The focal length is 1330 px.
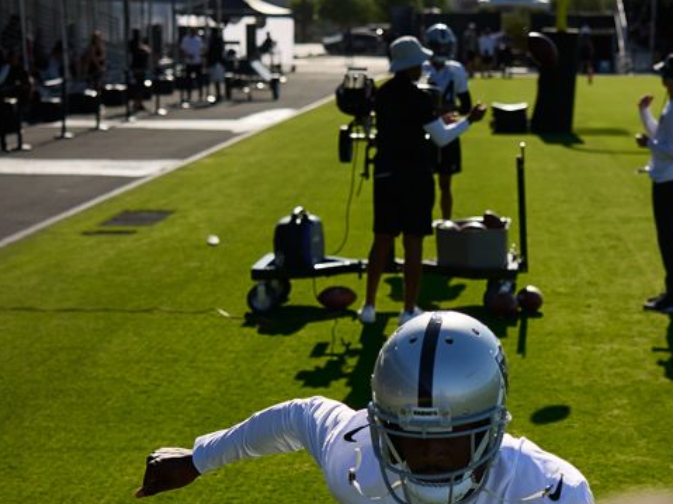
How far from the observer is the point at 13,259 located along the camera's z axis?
13476mm

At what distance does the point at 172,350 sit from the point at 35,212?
24.7 ft

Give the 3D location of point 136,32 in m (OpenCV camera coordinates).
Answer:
(-5.38, -5.94, 36.79)

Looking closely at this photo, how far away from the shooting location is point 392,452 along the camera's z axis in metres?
3.17

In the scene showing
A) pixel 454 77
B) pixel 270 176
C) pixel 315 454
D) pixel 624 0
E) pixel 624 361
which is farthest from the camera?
pixel 624 0

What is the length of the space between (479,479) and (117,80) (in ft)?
137

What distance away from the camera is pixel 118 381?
885cm

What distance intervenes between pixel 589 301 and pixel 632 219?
4700 millimetres

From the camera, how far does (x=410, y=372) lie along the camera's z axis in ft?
10.1

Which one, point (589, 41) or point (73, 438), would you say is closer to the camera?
point (73, 438)

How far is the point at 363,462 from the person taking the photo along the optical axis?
3.45m

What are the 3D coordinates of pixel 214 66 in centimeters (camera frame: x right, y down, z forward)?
(-338, -518, 3767)

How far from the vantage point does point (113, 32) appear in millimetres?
56020

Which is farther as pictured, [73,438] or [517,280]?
[517,280]

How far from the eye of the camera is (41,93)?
31085 mm

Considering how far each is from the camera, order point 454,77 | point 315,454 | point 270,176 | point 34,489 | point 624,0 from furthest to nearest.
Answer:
point 624,0, point 270,176, point 454,77, point 34,489, point 315,454

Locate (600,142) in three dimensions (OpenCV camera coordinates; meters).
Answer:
(4.95, -2.06, 24.62)

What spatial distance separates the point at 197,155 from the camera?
23524 mm

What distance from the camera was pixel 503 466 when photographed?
332 centimetres

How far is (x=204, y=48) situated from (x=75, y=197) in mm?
27443

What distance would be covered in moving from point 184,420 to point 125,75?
24.6m

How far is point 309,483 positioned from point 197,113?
1086 inches

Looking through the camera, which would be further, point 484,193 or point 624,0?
point 624,0
